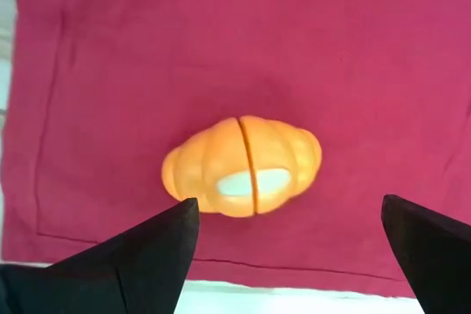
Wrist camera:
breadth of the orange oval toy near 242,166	4.3 cm
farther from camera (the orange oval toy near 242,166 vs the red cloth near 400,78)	the red cloth
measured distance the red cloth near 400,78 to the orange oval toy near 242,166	10.4 cm
